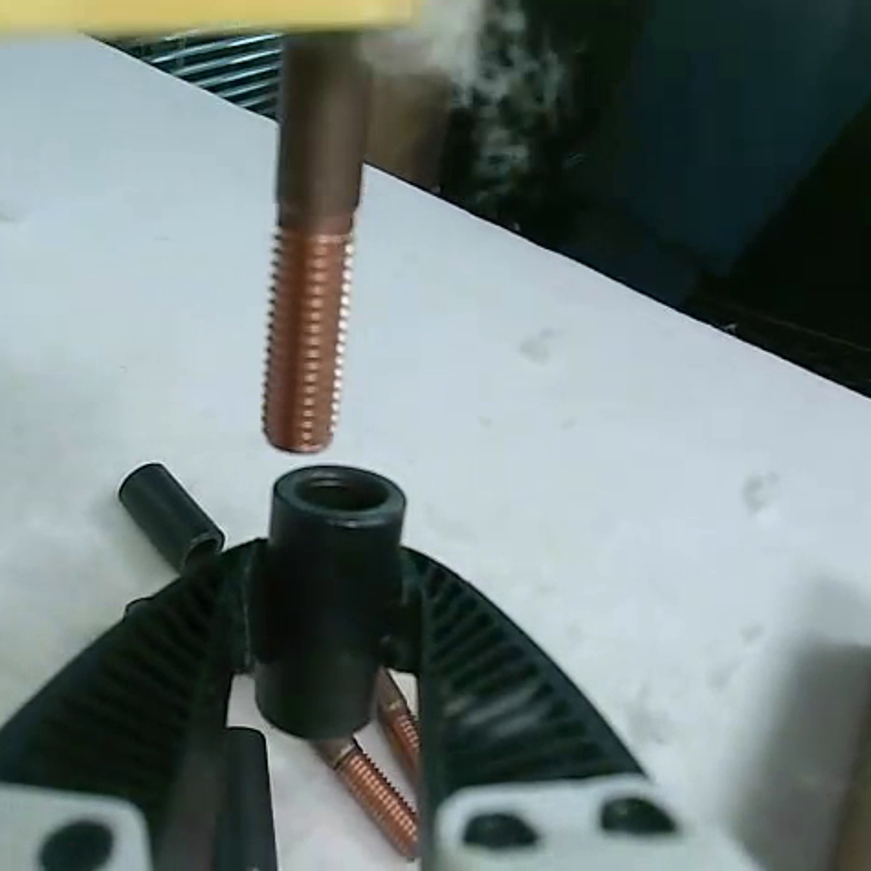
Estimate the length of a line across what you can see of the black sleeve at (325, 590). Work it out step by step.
Physical size ≈ 4.1 cm
Endpoints: (291, 733), (355, 468)
Size in pixels = √((355 − 291)² + (733 − 468)²) = 273 px
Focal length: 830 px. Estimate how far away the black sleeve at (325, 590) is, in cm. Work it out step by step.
Depth = focal length × physical size ÷ size in pixels = 830 × 4.1 ÷ 273 = 12.5 cm
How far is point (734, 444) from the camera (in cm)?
33.1
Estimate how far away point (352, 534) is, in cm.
11.1
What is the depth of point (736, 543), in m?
0.287
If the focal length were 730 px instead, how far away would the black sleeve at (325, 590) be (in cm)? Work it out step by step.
Depth = focal length × physical size ÷ size in pixels = 730 × 4.1 ÷ 273 = 11.0 cm
